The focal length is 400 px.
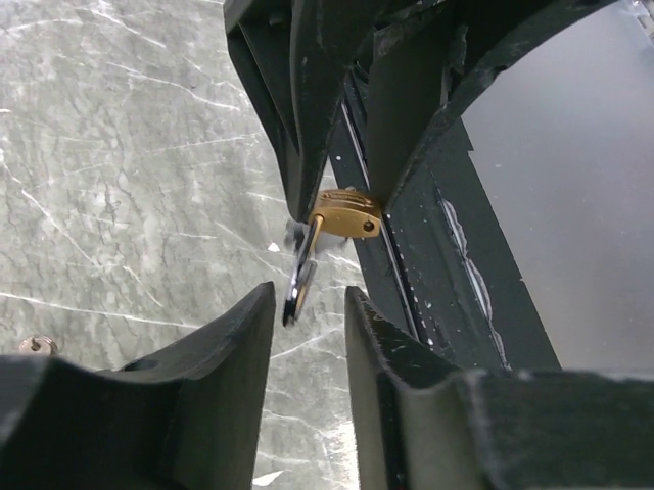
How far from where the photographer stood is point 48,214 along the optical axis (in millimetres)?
320

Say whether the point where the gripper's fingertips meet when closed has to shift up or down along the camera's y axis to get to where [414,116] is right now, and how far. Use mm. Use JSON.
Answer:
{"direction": "up", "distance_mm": 67}

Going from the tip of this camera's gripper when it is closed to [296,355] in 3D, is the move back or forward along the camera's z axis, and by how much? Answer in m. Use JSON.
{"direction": "forward", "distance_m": 0.171}

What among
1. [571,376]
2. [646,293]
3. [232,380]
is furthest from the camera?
[646,293]

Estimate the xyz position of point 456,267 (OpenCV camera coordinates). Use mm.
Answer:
(123, 19, 376)

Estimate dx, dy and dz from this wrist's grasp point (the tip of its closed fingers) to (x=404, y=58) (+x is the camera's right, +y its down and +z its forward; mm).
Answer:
(35, -89, 0)

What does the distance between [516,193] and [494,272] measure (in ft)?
0.331

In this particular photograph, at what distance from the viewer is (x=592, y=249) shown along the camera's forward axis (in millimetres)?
419

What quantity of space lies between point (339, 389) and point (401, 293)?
10.1cm

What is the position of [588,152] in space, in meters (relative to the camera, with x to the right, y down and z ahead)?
(0.313, -0.113, 0.472)

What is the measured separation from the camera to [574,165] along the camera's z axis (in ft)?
1.504

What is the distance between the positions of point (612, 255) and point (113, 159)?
1.656 feet

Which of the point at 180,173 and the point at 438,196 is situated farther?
the point at 438,196

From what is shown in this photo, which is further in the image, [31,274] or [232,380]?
[31,274]

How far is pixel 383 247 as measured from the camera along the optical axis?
37.4 centimetres

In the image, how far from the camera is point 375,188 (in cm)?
18.4

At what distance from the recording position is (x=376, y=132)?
0.176 m

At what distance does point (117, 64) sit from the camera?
38.5cm

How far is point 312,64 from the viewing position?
0.354ft

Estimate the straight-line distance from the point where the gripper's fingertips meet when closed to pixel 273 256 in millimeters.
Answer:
201

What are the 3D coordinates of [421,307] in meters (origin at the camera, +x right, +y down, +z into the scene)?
(0.085, 0.054, 0.356)

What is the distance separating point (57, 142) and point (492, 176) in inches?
16.49

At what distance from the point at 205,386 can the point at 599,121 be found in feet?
1.936

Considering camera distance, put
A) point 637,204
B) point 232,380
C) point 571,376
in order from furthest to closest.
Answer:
1. point 637,204
2. point 232,380
3. point 571,376

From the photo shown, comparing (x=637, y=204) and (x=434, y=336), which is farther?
(x=637, y=204)

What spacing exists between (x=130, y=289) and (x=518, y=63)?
51.6 centimetres

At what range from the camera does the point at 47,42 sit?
0.379 m
